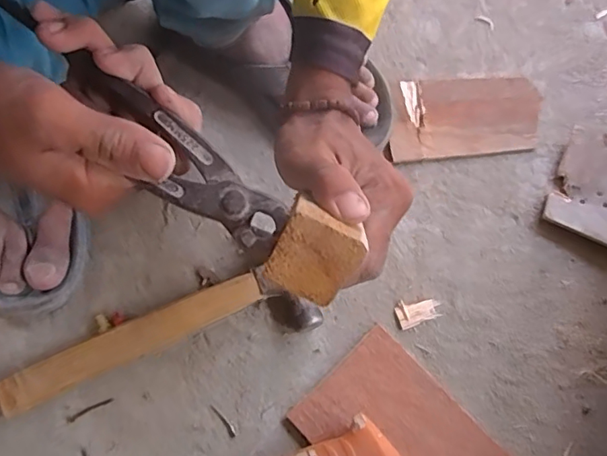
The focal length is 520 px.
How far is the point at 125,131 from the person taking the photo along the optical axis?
23.6cm

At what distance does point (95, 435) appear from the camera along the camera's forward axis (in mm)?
404

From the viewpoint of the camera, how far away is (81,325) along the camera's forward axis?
431 millimetres

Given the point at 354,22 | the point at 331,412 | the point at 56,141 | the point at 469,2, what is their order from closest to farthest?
the point at 56,141 < the point at 354,22 < the point at 331,412 < the point at 469,2

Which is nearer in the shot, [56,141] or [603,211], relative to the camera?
[56,141]

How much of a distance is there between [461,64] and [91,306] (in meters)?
0.41

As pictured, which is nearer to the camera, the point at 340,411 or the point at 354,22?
the point at 354,22

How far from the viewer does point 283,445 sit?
405mm

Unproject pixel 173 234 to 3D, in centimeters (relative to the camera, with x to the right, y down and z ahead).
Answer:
(-11.5, 0.6, 46.1)

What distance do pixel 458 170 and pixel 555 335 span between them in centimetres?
16.4

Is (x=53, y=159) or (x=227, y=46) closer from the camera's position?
(x=53, y=159)

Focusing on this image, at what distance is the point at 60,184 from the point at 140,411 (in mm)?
234

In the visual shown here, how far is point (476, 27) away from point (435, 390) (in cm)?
36.6

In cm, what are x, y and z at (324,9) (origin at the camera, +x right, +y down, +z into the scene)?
(1.3, -13.0, 31.0)

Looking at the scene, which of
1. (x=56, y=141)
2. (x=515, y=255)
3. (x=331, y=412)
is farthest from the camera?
(x=515, y=255)

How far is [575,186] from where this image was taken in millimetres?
474

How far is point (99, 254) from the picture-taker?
0.45 meters

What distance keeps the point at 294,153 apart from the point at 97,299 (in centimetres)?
24.8

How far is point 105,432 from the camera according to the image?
0.41 meters

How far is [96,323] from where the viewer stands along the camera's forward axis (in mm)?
428

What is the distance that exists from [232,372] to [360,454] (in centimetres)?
11.9

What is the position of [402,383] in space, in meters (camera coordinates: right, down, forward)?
(0.078, 0.123, 0.418)

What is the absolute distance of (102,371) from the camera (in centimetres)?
41.2
